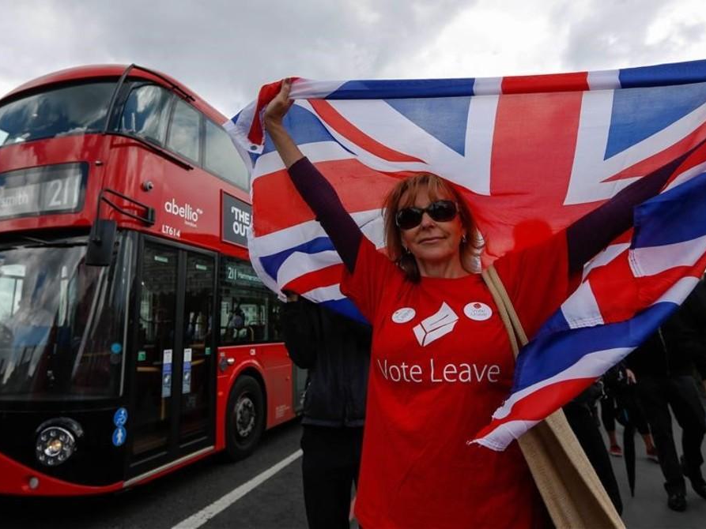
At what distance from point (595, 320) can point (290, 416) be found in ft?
20.4

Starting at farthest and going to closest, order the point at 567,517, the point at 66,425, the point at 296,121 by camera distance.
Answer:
the point at 66,425
the point at 296,121
the point at 567,517

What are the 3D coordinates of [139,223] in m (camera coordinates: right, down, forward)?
(-1.93, -0.37, 4.35)

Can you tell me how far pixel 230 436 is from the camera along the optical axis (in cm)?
548

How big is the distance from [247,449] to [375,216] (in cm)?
440

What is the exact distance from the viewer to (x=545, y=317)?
4.90 ft

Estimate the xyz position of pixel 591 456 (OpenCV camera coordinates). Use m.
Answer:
(1.19, 0.97, 2.57)

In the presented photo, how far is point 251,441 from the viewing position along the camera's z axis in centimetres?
591

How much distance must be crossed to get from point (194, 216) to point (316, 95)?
10.9 ft

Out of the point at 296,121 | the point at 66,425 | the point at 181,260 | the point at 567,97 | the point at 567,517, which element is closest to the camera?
the point at 567,517

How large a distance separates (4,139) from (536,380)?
17.8 ft

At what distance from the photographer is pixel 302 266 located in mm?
2338

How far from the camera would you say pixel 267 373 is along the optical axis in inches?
254

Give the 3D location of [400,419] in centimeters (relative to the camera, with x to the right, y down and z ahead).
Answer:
(13, 45, 143)

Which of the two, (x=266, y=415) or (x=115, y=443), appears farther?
(x=266, y=415)

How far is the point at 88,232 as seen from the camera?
4087 mm

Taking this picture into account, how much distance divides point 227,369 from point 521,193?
427 centimetres

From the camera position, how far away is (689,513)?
410 centimetres

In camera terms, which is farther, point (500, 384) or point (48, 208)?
point (48, 208)

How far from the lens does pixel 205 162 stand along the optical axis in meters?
5.60

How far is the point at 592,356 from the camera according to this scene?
138 centimetres

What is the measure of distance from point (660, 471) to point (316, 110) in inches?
206

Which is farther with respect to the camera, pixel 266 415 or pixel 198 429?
pixel 266 415
